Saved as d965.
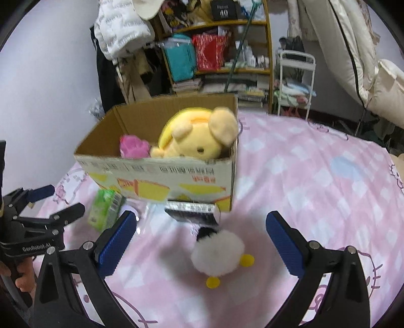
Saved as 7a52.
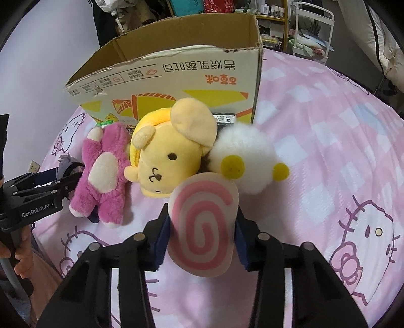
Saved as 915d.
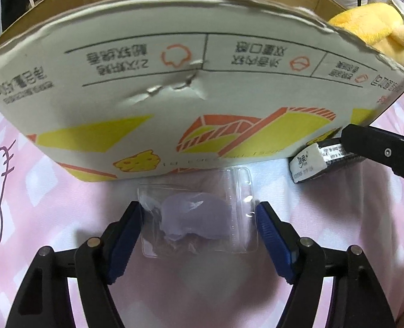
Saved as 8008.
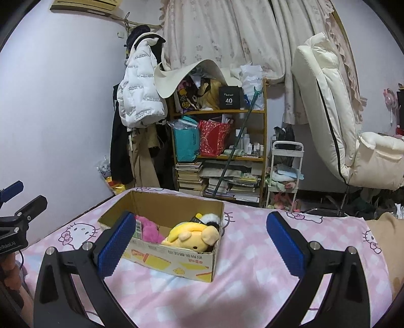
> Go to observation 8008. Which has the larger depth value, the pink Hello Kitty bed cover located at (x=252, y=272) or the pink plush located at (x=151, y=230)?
The pink plush.
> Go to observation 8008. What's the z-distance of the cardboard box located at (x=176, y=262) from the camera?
9 in.
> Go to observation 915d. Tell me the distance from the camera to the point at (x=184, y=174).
5 in.
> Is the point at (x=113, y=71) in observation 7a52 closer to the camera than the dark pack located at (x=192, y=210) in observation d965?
Yes.
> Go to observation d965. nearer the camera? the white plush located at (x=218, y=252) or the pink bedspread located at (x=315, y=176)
The white plush.
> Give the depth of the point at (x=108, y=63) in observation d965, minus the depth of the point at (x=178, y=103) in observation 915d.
26 in.
